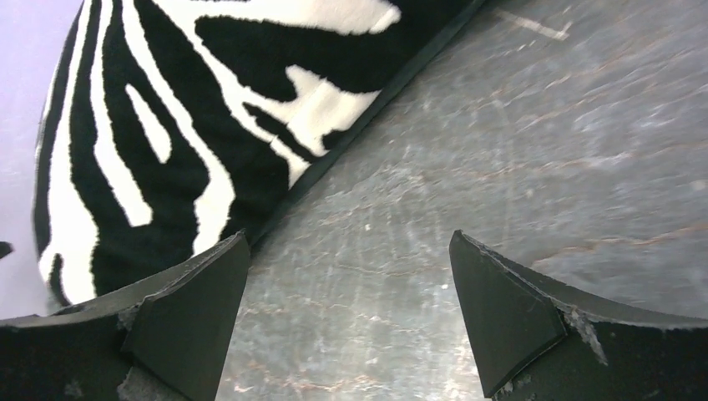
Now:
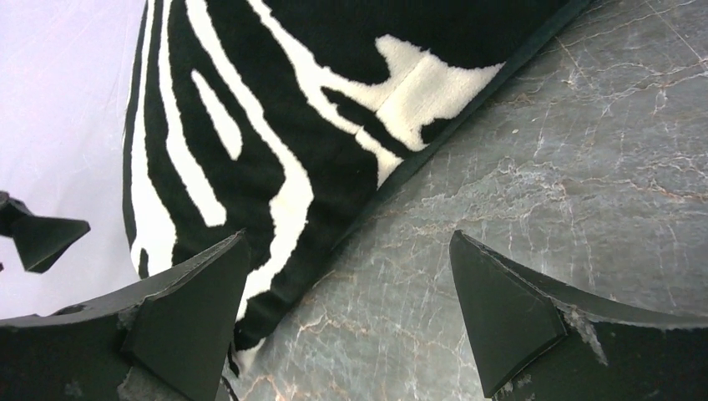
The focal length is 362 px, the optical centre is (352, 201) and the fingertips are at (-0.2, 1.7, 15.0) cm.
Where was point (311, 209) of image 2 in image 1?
[232, 207]
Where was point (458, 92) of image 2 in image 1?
[348, 110]
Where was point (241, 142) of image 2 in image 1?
[170, 147]
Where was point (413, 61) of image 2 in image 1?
[314, 85]
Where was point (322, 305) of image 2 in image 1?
[243, 297]
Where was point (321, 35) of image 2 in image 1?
[243, 62]
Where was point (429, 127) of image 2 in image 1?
[328, 137]
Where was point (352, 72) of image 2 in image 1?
[268, 92]
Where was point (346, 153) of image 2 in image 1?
[263, 158]
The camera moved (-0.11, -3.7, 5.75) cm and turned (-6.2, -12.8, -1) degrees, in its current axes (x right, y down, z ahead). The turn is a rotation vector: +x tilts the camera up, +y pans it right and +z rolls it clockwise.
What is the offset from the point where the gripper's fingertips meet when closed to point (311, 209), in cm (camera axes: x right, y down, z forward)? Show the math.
In image 1: (232, 207)
Lens distortion: small
With the camera's turn undone = (232, 207) rotated by (6.2, 12.8, 1) degrees = (317, 167)
Disparity in y = 167 − 209 = -42 px
Pixels from centre = 167 − 201 = -34 px
Depth = (focal length × move down − pixels from centre × move ahead) ÷ disparity = (362 × (-3.7) − (-34) × 5.75) ÷ (-42) = (-1339.4 − (-195.5)) ÷ (-42) = -1143.9 ÷ (-42) = 27.2 cm
Right of the camera = (x − centre x) × depth ÷ focal length = (311 − 352) × 27.2 ÷ 362 = -3.1 cm
Down from the camera = (y − centre y) × depth ÷ focal length = (209 − 201) × 27.2 ÷ 362 = 0.6 cm
From the fingertips = (right, down, depth) − fingertips = (-3.1, 0.6, 27.2) − (-0.2, 1.7, 15.0) = (-2.9, -1.1, 12.2) cm
Would closing now pinch that exact spot? no
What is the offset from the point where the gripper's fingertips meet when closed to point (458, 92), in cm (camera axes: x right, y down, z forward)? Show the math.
In image 1: (348, 110)
Lens distortion: small
With the camera's turn undone = (348, 110) rotated by (6.2, 12.8, 1) degrees = (433, 65)
Disparity in y = 65 − 92 = -27 px
Pixels from centre = 65 − 201 = -136 px
Depth = (focal length × move down − pixels from centre × move ahead) ÷ disparity = (362 × (-3.7) − (-136) × 5.75) ÷ (-27) = (-1339.4 − (-782)) ÷ (-27) = -557.4 ÷ (-27) = 20.6 cm
Right of the camera = (x − centre x) × depth ÷ focal length = (458 − 352) × 20.6 ÷ 362 = 6.0 cm
Down from the camera = (y − centre y) × depth ÷ focal length = (92 − 201) × 20.6 ÷ 362 = -6.2 cm
From the fingertips = (right, down, depth) − fingertips = (6.0, -6.2, 20.6) − (-0.2, 1.7, 15.0) = (6.2, -7.9, 5.6) cm
Would closing now pinch that exact spot? no
